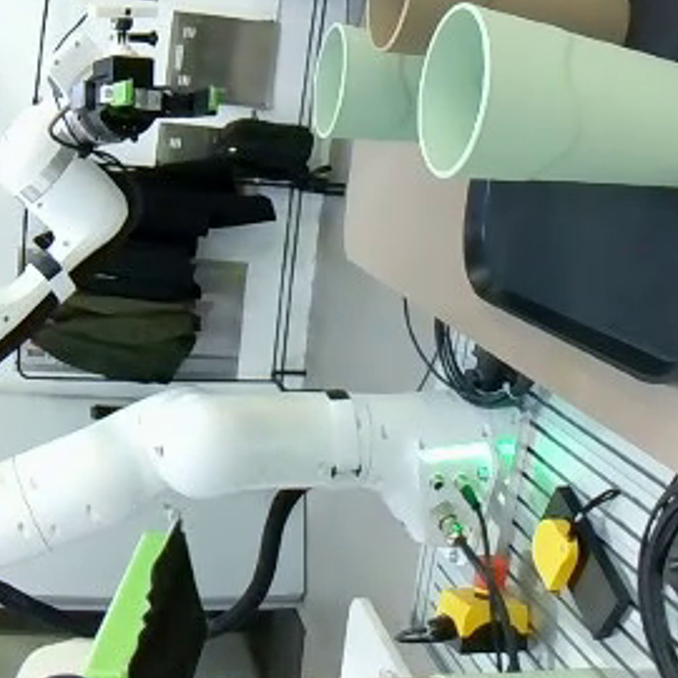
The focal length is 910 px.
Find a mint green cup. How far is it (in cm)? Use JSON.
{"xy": [523, 99], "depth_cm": 40.9}
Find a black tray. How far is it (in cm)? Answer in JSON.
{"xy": [618, 269], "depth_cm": 57.9}
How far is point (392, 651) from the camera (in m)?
1.175
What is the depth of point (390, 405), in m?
1.021
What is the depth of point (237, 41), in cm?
409.9
